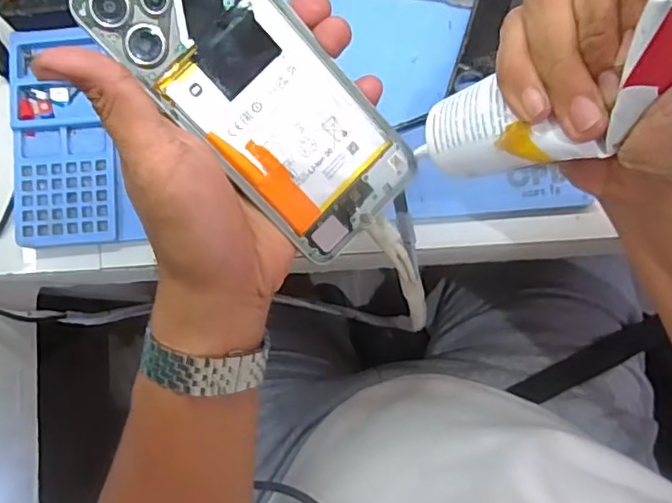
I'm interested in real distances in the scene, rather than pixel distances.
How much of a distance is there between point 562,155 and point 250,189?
0.447 ft

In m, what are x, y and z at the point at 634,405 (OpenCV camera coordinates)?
(0.264, 0.138, 0.544)

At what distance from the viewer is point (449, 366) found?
21.55 inches

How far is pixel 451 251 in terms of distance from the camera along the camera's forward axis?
408 mm

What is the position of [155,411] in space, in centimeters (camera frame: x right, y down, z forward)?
(-9.1, 8.0, 28.5)

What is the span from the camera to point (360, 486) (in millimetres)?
343

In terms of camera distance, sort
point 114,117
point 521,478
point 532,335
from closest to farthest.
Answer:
point 114,117 → point 521,478 → point 532,335

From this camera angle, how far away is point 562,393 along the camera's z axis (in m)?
0.51

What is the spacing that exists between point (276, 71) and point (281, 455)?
0.36m

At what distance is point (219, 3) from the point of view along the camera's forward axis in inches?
10.51

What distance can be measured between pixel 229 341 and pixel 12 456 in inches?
11.66

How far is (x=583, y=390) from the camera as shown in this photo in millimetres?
517

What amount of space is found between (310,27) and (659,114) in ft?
0.51

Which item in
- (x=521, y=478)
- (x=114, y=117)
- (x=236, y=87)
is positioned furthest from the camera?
(x=521, y=478)

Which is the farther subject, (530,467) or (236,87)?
(530,467)

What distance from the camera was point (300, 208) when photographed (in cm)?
28.7

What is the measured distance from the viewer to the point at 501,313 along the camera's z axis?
22.36 inches

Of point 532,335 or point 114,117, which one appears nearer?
point 114,117

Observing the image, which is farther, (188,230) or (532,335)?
(532,335)

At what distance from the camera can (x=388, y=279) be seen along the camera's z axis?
113.0 centimetres

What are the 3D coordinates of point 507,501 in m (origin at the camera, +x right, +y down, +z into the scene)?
(0.081, 0.121, 0.288)

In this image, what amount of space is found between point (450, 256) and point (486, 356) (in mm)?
172

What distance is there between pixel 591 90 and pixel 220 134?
6.08 inches
